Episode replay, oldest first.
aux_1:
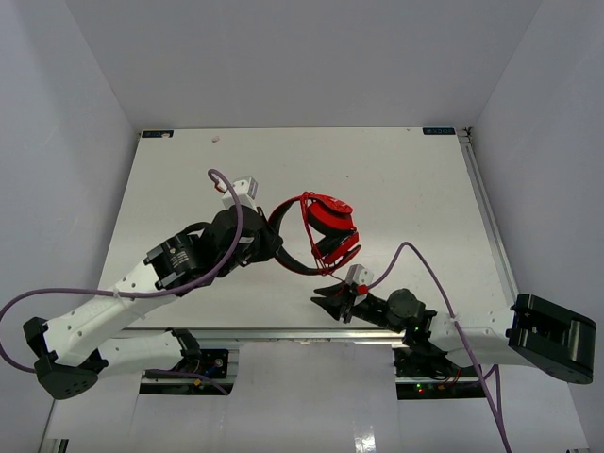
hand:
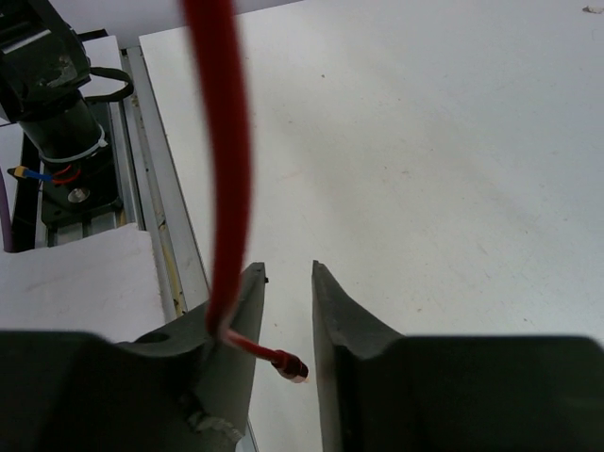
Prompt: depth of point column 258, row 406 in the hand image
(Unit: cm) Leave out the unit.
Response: 23.0

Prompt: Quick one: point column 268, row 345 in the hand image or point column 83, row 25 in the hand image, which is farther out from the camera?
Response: point column 83, row 25 in the hand image

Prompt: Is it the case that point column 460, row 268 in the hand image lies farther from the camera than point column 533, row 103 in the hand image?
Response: no

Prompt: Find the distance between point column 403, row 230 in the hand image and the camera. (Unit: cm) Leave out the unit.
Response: 30.9

